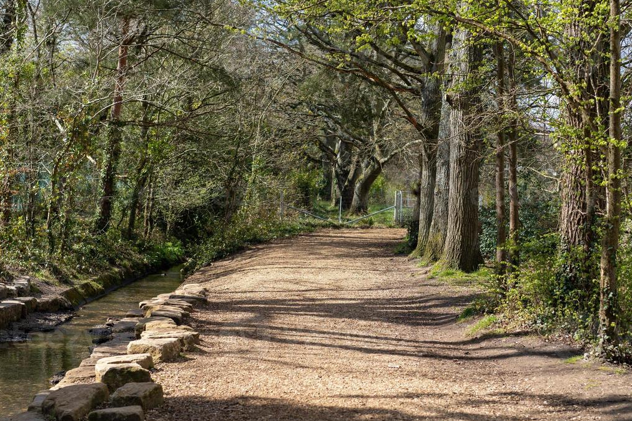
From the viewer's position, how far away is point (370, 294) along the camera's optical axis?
11692 millimetres

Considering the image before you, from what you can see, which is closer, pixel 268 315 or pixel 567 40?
pixel 567 40

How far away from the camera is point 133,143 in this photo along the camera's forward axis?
57.1 feet

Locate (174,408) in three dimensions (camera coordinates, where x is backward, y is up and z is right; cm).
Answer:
(-535, -149, -106)

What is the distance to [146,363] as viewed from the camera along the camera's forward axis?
638 cm

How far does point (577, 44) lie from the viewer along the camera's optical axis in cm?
703

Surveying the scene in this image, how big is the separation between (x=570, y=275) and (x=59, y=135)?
394 inches

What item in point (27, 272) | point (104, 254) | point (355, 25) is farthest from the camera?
point (104, 254)

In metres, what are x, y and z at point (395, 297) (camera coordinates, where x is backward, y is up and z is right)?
(-11.43, -1.37, 1.26)

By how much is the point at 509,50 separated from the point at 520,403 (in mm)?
5651

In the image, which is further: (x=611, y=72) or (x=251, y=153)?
(x=251, y=153)

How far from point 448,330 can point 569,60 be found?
12.1ft

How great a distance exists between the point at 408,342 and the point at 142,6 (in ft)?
28.6

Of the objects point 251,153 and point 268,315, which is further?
point 251,153

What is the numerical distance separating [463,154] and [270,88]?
9845 millimetres

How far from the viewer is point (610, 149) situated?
612cm

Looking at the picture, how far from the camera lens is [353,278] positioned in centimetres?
1358

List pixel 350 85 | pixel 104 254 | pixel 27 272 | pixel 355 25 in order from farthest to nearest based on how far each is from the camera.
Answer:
1. pixel 350 85
2. pixel 104 254
3. pixel 27 272
4. pixel 355 25

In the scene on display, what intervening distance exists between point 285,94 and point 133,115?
8833 mm

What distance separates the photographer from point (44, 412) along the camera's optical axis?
5152mm

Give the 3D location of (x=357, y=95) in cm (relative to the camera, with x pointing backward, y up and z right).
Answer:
(-2620, 417, 150)

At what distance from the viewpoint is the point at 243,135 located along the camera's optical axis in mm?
19777

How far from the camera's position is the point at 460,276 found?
493 inches
